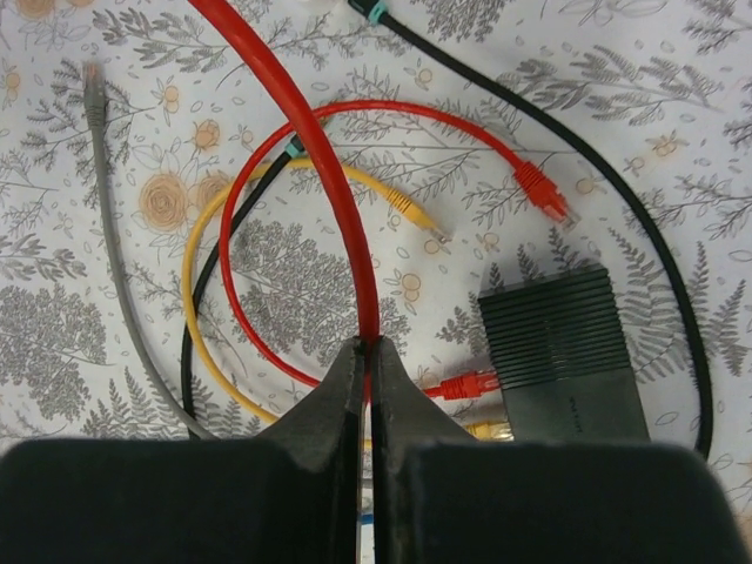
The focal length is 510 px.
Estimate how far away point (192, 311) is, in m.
0.332
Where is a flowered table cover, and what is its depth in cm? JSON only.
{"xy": [707, 88], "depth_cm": 25.0}
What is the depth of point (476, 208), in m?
0.288
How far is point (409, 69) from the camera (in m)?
0.290
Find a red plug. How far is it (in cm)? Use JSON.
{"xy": [541, 190], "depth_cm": 26.6}
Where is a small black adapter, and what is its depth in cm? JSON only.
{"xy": [551, 317], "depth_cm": 25.6}
